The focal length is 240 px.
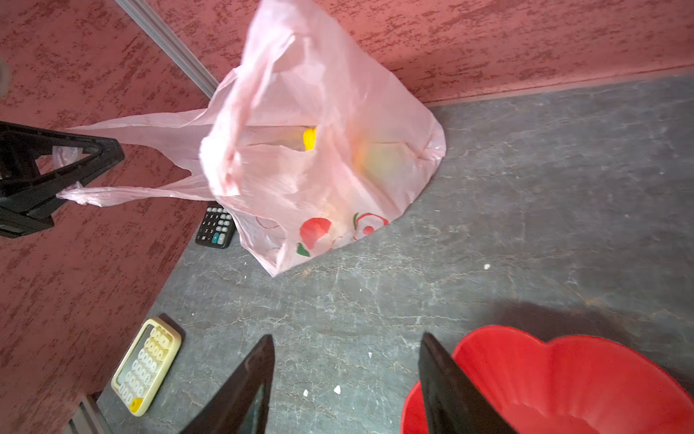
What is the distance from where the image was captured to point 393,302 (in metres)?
0.335

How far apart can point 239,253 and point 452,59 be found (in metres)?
0.532

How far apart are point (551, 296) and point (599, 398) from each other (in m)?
0.086

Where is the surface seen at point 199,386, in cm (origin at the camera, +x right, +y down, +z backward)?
(-24.0, 27.7, -41.0)

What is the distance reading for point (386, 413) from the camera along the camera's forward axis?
28.1 centimetres

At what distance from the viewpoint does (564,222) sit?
29.0cm

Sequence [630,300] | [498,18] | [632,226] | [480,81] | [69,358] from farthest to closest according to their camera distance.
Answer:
[69,358], [480,81], [498,18], [632,226], [630,300]

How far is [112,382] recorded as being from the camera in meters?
0.469

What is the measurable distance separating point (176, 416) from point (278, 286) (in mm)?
253

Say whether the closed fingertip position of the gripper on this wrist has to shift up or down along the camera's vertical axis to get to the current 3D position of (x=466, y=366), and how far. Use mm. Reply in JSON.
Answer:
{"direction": "down", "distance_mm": 92}

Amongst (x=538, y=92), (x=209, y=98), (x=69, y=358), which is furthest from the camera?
(x=209, y=98)

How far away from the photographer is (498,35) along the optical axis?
0.363 m

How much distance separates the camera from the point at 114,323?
0.560 metres

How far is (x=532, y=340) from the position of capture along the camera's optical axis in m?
0.218

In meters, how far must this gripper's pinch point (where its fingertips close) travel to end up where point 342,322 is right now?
0.278

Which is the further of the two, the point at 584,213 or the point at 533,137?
the point at 533,137

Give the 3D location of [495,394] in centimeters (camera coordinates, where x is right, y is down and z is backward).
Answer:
(15.3, 17.1, -24.3)

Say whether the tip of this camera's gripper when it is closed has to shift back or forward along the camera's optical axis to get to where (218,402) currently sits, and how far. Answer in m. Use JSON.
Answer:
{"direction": "back", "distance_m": 0.031}

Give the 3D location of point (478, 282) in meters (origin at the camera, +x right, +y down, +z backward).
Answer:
(0.168, 0.082, -0.301)

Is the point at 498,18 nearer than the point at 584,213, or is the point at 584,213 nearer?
the point at 584,213

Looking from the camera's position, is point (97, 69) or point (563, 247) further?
point (97, 69)

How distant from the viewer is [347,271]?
1.274 feet

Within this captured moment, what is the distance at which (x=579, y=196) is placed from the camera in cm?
29.5

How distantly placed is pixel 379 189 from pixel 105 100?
61.6 centimetres

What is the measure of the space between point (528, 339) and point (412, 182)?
8.69 inches

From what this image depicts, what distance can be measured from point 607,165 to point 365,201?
0.298 m

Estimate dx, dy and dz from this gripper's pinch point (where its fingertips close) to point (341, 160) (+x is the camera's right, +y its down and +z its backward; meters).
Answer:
(0.000, -0.103, -0.175)
